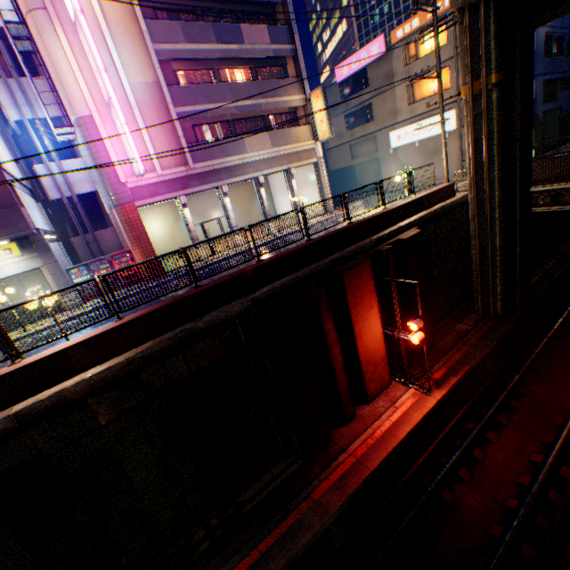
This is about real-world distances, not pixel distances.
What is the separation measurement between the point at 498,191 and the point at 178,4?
68.7ft

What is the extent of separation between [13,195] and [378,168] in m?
34.3

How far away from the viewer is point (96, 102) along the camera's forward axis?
14.8 metres

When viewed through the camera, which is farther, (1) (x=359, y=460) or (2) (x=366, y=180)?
(2) (x=366, y=180)

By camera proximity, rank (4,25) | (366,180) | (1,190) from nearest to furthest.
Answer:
(1,190) → (4,25) → (366,180)

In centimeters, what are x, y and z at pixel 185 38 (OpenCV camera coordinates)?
(-573, -1422, 1645)

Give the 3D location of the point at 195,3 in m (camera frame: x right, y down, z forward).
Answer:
(-5.55, -17.49, 17.69)

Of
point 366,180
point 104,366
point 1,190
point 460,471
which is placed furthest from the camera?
point 366,180

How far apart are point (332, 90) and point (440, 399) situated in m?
32.4

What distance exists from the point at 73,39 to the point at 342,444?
2208 centimetres

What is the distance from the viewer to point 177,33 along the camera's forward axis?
1619 centimetres

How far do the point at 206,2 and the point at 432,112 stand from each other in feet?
61.6

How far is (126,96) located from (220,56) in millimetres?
6414

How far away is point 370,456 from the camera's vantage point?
32.2 ft

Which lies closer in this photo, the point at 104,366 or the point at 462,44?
the point at 104,366

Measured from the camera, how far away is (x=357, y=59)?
27203mm

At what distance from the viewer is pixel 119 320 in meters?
7.70

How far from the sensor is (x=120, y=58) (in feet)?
49.4

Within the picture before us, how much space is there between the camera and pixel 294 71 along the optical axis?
21422 millimetres

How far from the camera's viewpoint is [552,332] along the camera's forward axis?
14.5 m

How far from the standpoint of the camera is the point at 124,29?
49.1ft

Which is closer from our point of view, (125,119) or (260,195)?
(125,119)

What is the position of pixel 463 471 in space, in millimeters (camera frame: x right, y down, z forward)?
(6040, 6312, 9641)
